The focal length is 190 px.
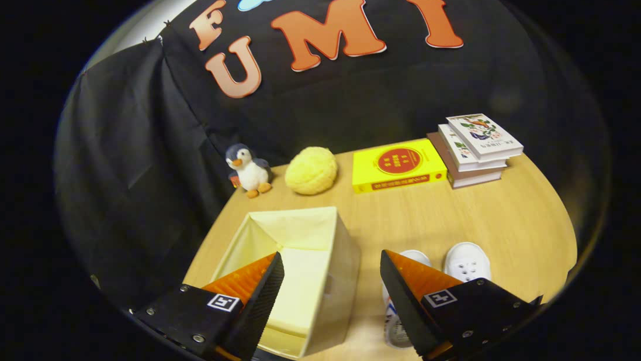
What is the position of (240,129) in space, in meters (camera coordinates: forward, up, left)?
(0.943, 0.316, 0.436)

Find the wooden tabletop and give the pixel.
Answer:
(504, 216)

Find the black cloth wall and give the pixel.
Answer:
(124, 163)

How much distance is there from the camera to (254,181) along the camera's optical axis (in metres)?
0.696

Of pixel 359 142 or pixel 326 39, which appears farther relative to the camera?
pixel 359 142

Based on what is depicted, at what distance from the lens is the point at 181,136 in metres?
0.878

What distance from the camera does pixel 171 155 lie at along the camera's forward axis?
84.1cm

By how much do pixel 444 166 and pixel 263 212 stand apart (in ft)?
1.536

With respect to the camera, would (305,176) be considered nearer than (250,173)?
Yes

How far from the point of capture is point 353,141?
2.708 feet

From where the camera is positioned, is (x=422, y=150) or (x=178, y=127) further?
(x=178, y=127)

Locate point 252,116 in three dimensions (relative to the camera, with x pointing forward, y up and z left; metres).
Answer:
(0.866, 0.361, 0.341)

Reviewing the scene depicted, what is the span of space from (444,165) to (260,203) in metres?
0.618

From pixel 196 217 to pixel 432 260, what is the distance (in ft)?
3.729

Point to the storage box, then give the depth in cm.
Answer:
(300,277), 36.0 cm

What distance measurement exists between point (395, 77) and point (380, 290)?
75.5cm

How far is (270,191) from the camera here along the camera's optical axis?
2.377 ft

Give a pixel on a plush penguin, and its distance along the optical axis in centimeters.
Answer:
(248, 170), 68.3 centimeters

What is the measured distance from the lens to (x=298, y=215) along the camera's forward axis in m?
0.321

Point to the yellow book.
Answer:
(398,165)

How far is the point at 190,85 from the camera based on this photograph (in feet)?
2.554

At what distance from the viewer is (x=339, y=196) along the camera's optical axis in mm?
558

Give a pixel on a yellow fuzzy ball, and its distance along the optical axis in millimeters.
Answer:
[311,170], 542 millimeters
